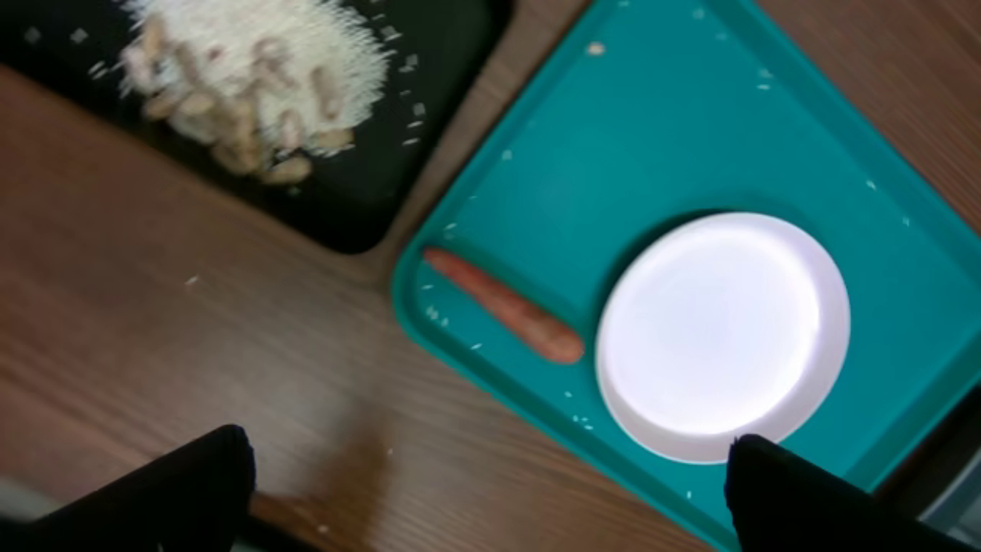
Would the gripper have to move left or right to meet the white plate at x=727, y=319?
right
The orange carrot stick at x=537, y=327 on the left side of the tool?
no
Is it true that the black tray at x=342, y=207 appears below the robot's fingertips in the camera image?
no
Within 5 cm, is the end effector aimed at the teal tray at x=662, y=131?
no
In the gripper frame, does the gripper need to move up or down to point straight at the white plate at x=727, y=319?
down
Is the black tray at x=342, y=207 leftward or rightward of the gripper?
left
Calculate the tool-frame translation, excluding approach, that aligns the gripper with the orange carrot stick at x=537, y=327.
right 29 mm, down 99 mm
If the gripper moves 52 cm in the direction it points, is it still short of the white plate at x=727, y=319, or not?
no
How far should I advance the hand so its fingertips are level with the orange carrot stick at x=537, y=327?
205 mm
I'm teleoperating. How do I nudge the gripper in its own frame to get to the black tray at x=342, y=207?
left 96 mm, down 29 mm, forward 237 mm
